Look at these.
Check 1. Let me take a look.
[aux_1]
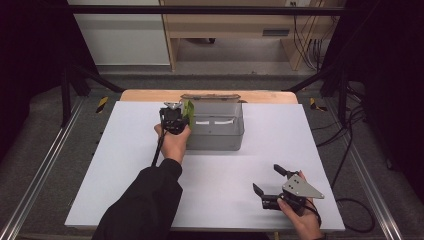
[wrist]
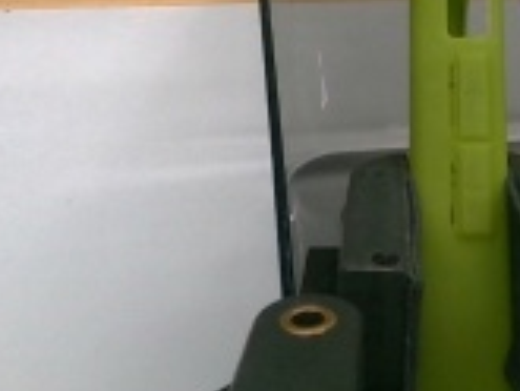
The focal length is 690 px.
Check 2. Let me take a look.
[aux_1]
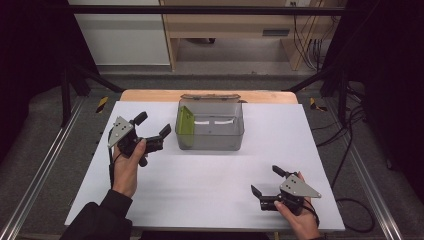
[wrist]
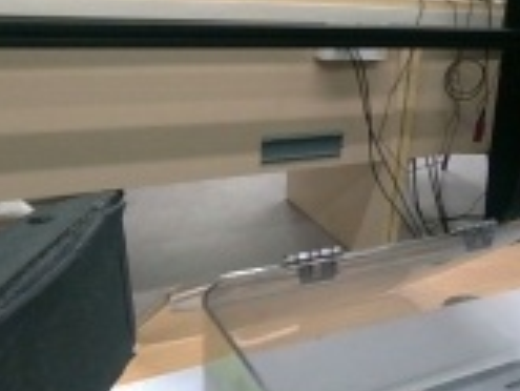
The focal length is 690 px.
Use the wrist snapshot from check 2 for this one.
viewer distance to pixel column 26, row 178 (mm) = 1435
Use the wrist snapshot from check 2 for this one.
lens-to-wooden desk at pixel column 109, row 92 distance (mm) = 1415
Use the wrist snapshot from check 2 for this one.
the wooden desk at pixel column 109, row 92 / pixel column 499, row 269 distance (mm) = 1140
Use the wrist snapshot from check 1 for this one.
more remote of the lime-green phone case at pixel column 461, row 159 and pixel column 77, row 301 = pixel column 77, row 301
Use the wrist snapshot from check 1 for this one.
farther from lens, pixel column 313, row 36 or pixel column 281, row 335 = pixel column 313, row 36
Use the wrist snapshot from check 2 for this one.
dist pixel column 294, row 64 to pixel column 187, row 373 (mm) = 1181
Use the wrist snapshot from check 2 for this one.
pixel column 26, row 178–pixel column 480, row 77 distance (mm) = 1104
